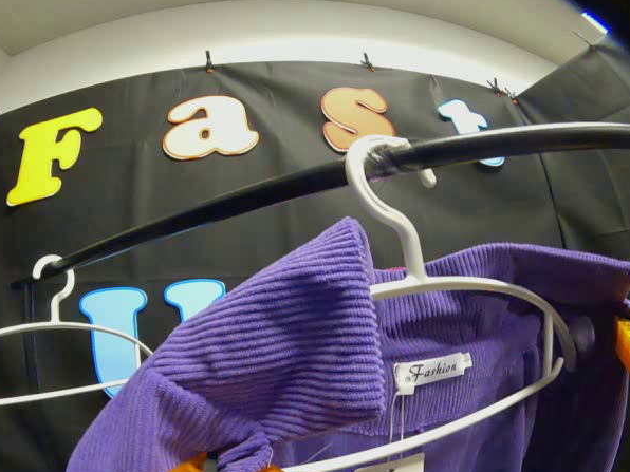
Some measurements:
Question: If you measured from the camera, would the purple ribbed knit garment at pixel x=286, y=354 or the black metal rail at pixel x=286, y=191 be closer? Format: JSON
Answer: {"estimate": "purple ribbed knit garment"}

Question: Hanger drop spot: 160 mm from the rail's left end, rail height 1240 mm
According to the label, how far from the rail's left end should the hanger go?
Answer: The hanger should go 160 mm from the rail's left end.

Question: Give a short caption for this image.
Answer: Purple corduroy-style garment on a clothes rail

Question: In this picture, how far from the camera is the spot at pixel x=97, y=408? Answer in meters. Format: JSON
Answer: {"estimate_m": 0.497}

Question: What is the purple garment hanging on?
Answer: A white hanger

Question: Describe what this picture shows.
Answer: A purple ribbed garment hangs on a white hanger from a black rail, with another white hanger to its left and colourful letters on a black backdrop behind.

